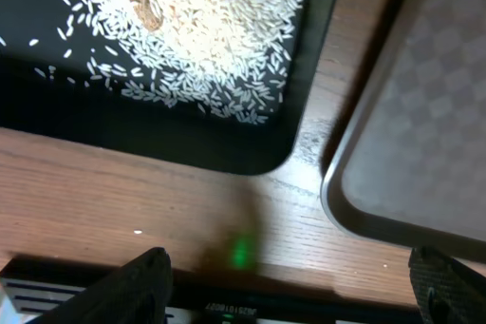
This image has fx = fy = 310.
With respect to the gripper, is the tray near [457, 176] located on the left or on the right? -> right
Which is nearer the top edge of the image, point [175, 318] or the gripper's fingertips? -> the gripper's fingertips
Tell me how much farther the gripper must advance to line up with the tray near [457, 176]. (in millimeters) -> 111
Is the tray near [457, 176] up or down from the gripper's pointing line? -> down
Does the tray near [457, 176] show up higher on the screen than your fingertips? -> yes
